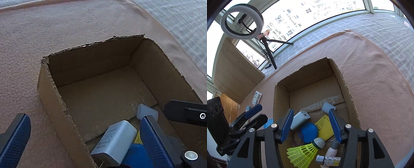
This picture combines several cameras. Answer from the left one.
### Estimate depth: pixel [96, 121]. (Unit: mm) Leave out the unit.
229

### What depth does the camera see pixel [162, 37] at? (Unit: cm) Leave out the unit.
41.1

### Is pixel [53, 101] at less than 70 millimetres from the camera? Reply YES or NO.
NO

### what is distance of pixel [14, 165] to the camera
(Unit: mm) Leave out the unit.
80

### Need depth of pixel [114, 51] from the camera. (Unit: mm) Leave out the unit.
254

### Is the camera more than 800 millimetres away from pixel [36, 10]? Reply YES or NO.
NO

